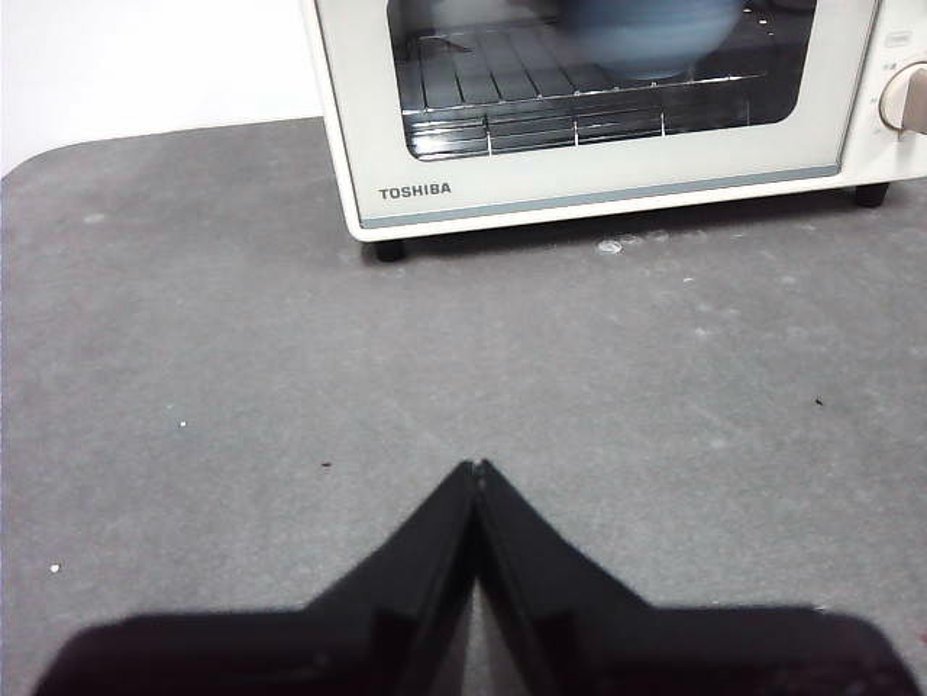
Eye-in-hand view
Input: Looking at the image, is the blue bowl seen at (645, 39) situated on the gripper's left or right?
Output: It's right for the blue bowl seen at (645, 39).
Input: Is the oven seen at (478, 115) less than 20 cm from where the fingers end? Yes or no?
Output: No.
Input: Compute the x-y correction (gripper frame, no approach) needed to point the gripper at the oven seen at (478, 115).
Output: In the end effector's frame, pointing the fingers straight at the oven seen at (478, 115) calls for a shift of 0.1 cm right and 6.4 cm up.
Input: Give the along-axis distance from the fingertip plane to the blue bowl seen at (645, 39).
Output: 29.2 cm more.
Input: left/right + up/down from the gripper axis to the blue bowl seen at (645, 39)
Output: The gripper should go 9.2 cm right and 10.3 cm up.
